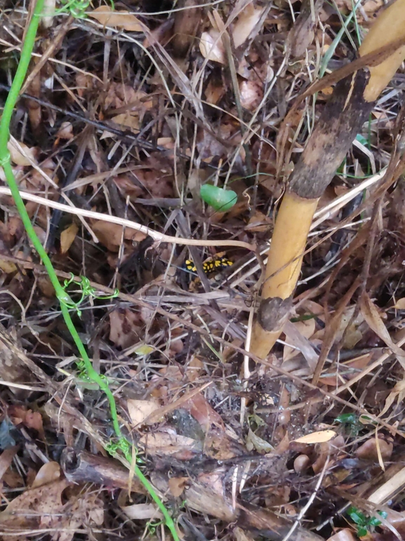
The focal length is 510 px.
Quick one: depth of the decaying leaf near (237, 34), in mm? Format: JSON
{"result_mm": 469}
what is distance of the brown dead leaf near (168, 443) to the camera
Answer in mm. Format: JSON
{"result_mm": 487}
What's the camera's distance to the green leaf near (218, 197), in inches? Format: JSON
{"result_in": 17.9}
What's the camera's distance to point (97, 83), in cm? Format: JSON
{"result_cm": 47.8}
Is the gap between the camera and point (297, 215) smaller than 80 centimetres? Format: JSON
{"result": true}
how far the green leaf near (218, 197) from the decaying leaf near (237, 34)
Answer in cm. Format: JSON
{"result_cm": 15.5}
